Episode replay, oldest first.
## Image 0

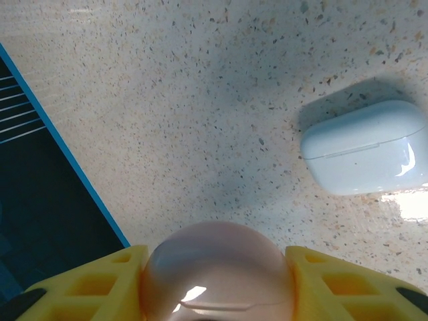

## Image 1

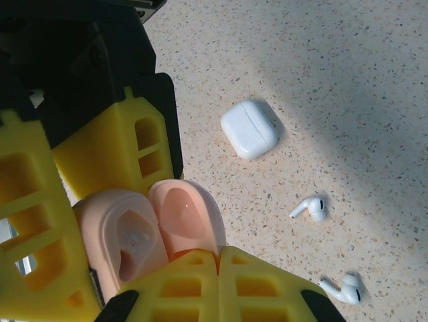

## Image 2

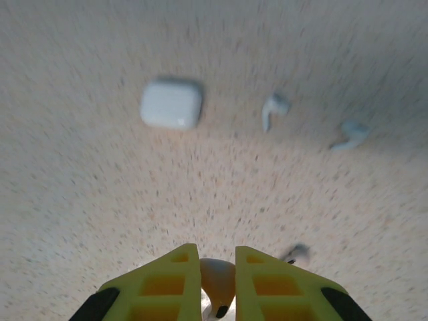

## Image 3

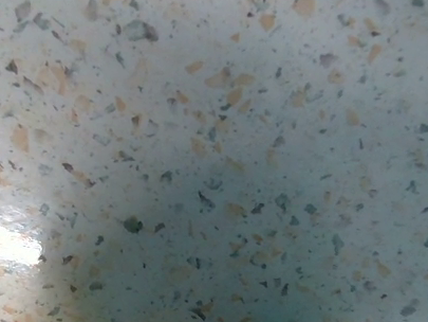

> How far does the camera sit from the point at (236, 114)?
Roughly 0.079 meters.
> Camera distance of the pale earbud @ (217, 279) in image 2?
Roughly 0.090 meters.
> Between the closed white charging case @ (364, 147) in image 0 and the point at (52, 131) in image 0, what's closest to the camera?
The closed white charging case @ (364, 147) in image 0.
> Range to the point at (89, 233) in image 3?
Roughly 0.082 meters.
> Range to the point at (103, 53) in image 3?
Roughly 0.075 meters.
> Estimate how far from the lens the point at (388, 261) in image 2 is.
Roughly 0.217 meters.
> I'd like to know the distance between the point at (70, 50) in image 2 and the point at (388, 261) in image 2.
Roughly 0.384 meters.
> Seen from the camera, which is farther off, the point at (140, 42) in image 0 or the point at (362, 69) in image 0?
The point at (140, 42) in image 0.
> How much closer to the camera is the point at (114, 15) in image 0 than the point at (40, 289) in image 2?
0.056 meters.
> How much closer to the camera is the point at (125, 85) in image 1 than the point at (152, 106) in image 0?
0.172 meters.
